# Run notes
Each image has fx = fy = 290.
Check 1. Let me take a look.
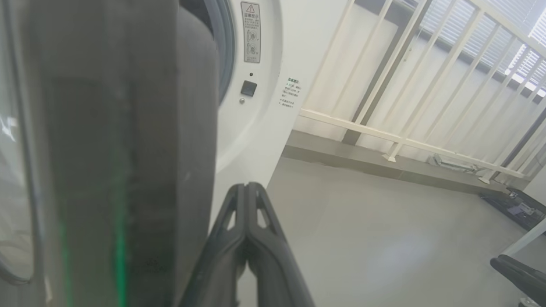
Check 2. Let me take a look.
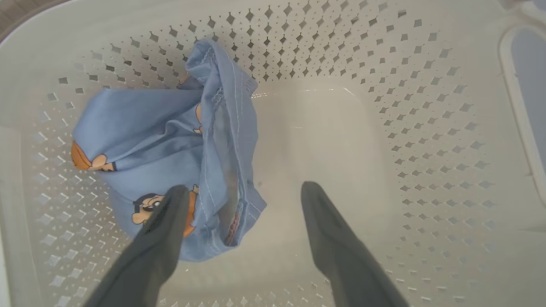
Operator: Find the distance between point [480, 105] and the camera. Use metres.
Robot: Estimated at 0.15 m.
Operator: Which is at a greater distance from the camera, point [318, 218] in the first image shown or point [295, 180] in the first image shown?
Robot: Looks like point [295, 180] in the first image shown.
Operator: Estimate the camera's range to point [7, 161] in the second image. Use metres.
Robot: Roughly 0.14 m.
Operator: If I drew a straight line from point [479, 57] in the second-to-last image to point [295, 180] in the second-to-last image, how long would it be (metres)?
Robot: 1.19 m or so.
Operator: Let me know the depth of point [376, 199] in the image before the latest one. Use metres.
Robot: It's about 1.35 m away.
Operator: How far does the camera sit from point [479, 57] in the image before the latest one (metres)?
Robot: Maybe 1.52 m.
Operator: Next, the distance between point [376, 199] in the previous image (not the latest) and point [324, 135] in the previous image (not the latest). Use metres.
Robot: Straight line: 0.51 m.
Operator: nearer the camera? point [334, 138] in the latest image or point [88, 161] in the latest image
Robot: Point [88, 161] in the latest image is in front.
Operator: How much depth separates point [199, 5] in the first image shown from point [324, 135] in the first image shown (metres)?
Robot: Around 1.36 m, I think.
